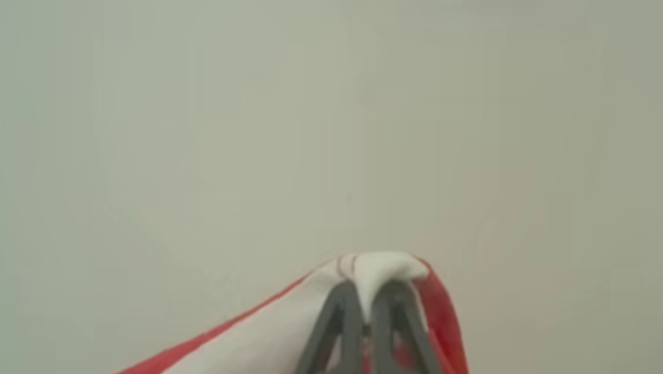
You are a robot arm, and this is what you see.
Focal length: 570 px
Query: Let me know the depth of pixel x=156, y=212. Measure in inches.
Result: Approximately 20.8 in
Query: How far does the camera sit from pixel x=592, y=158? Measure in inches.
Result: Approximately 15.4 in
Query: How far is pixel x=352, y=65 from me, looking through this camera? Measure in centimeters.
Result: Approximately 46.7 cm
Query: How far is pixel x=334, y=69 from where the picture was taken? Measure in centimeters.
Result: Approximately 47.2 cm
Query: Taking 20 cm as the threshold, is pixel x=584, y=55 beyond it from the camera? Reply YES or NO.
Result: YES
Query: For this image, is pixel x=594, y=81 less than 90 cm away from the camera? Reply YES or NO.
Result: YES
